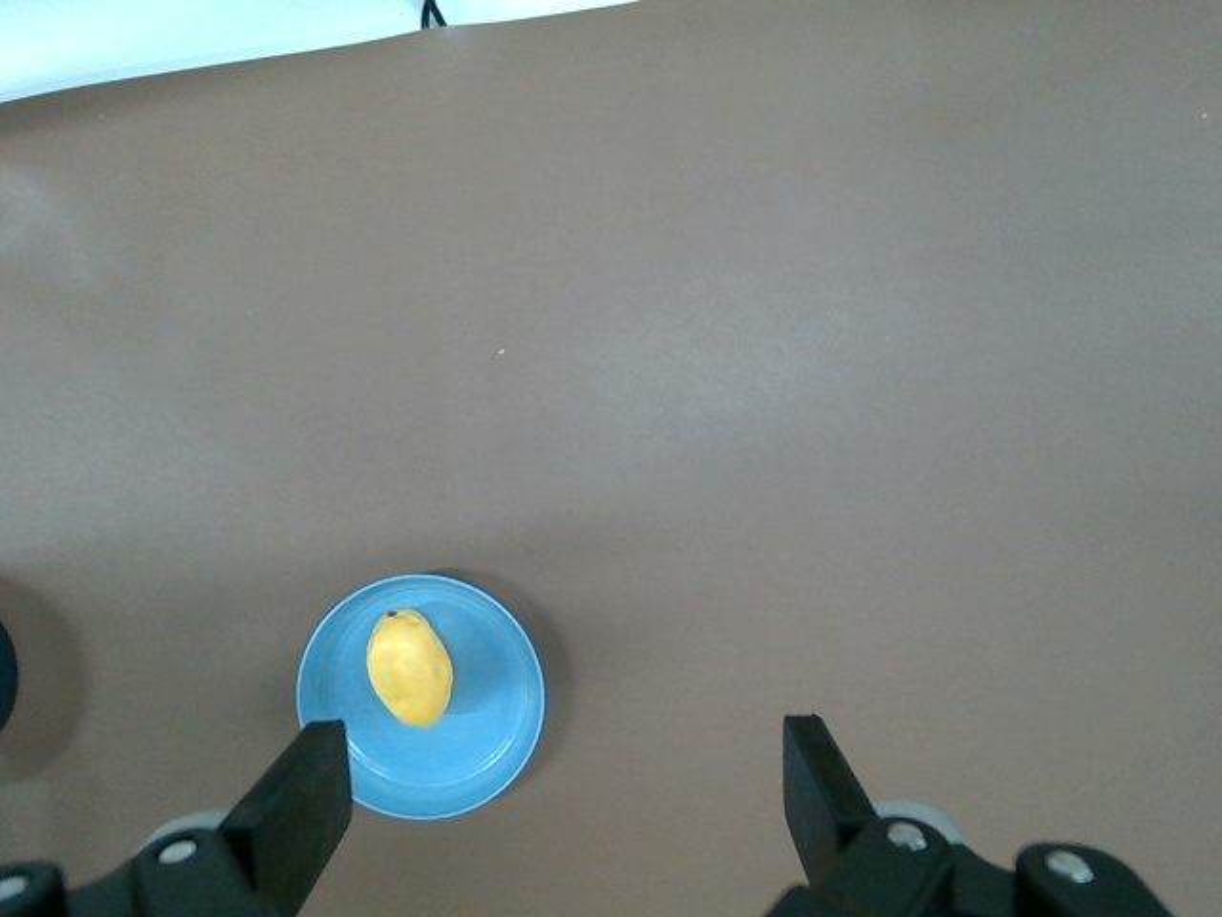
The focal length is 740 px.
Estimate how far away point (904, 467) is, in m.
0.599
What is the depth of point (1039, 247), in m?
0.591
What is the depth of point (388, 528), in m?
0.604
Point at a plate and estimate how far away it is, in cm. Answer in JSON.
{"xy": [487, 734], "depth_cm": 60.5}
